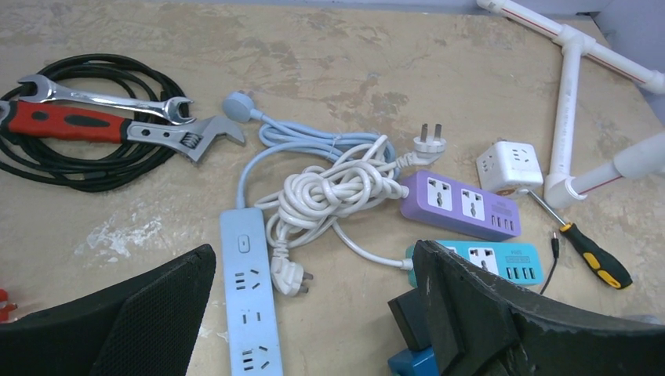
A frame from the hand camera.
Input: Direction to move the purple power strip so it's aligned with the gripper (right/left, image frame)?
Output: Left.
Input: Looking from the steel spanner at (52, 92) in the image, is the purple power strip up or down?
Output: Down.
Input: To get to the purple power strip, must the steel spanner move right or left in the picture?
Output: Right.
